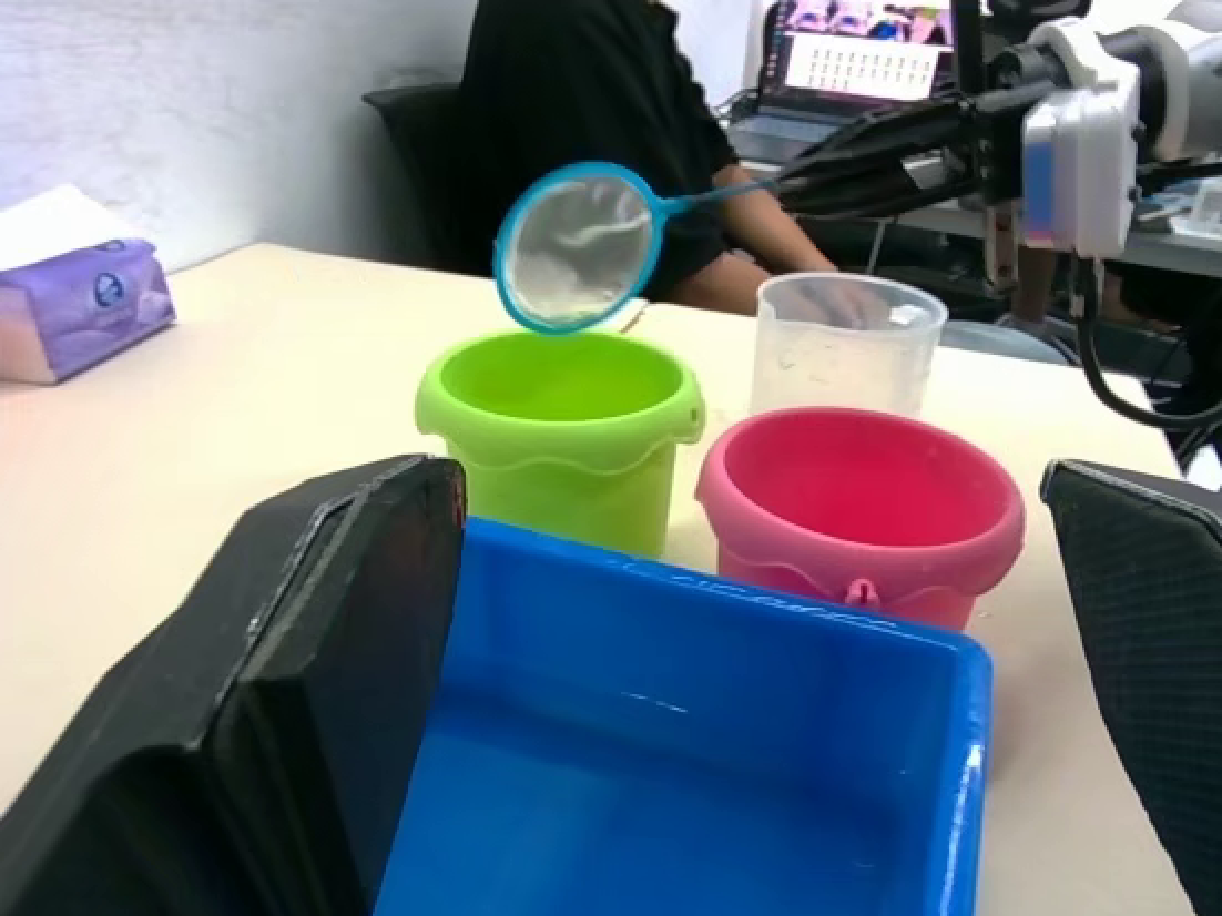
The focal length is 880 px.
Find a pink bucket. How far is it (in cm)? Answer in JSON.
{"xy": [859, 509], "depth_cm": 35.2}
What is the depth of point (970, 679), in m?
0.233
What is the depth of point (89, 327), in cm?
53.4
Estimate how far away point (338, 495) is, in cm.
7.4
